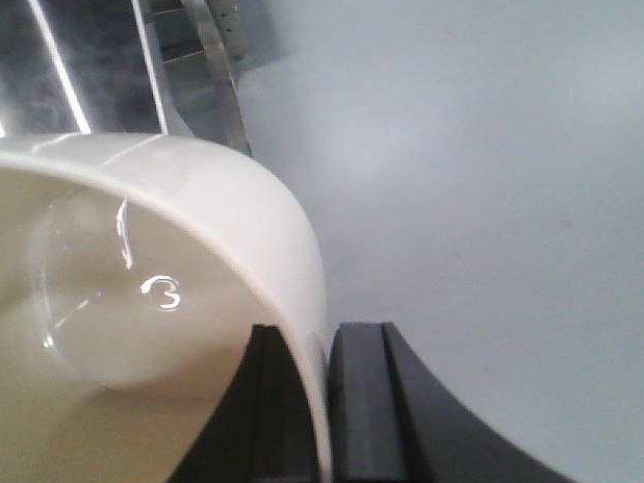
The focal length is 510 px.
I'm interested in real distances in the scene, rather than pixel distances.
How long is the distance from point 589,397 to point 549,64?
29.65 inches

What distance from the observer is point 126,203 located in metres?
0.17

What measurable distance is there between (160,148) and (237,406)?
63 millimetres

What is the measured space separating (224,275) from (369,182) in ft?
3.38

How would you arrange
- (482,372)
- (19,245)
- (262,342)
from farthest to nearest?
(482,372), (19,245), (262,342)

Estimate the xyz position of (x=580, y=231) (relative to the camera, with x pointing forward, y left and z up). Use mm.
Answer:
(1145, -570, 22)

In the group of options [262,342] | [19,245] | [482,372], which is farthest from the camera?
[482,372]

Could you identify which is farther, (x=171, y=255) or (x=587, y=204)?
(x=587, y=204)

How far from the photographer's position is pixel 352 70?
123.3cm

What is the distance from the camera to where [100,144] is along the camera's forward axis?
10.9 centimetres

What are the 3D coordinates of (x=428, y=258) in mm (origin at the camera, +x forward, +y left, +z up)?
(1150, -237, -38)

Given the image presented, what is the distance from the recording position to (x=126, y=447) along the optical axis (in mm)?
168

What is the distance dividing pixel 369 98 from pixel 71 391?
1132mm

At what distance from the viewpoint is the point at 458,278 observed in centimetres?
114.1

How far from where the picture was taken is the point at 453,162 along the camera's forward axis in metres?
1.18

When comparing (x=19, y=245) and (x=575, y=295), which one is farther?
(x=575, y=295)

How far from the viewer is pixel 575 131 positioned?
1.18 meters

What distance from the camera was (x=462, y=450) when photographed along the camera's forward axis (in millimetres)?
70

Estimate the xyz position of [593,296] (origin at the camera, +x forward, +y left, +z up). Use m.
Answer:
(1.121, -0.584, -0.117)

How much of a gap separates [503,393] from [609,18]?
0.98 metres

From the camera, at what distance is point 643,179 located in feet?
3.82

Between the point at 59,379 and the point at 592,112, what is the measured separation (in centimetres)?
128.5
